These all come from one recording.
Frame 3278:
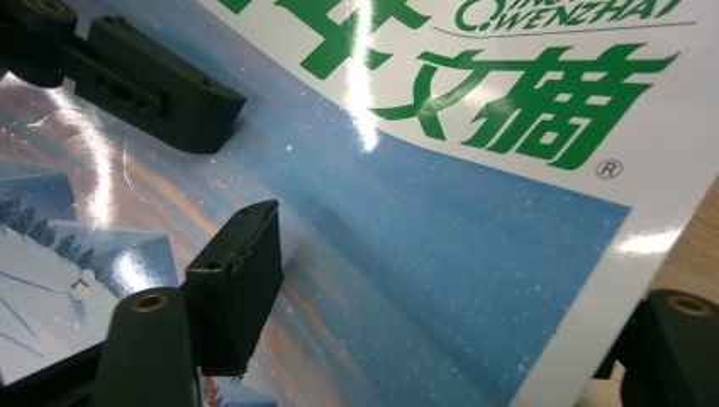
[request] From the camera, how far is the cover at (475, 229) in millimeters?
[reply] about 91 millimeters
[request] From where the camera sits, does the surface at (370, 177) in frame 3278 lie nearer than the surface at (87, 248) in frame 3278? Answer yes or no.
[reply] yes
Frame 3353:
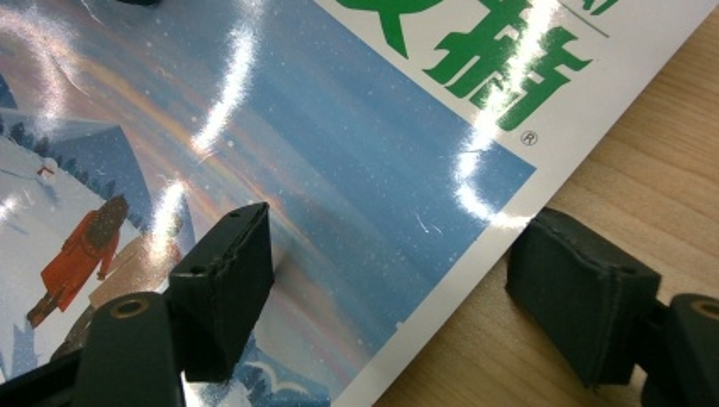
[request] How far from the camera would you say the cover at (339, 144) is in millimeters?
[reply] about 99 millimeters
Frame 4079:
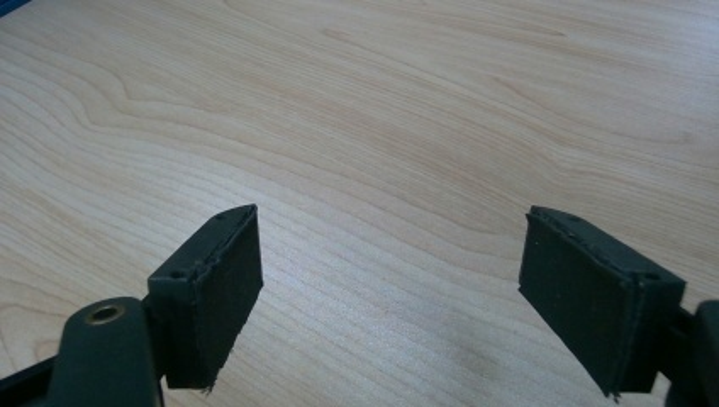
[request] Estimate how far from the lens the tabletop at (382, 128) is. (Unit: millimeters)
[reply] about 194 millimeters
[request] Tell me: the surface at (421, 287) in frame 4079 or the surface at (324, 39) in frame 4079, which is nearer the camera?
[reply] the surface at (421, 287) in frame 4079
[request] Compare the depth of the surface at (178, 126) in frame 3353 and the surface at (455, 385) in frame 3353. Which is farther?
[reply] the surface at (178, 126) in frame 3353
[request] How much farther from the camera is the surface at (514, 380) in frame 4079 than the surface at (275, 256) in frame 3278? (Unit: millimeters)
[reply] 36 millimeters
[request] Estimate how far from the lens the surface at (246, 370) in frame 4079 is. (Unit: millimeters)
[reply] about 135 millimeters
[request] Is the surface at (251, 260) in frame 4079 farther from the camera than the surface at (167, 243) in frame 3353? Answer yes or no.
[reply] no
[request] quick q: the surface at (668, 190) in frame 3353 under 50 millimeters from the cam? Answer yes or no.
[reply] no
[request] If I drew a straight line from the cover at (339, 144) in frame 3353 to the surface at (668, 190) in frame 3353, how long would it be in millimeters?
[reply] about 92 millimeters
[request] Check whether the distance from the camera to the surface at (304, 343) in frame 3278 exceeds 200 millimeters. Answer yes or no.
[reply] no
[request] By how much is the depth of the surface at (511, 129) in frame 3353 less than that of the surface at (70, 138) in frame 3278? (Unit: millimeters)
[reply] 86 millimeters
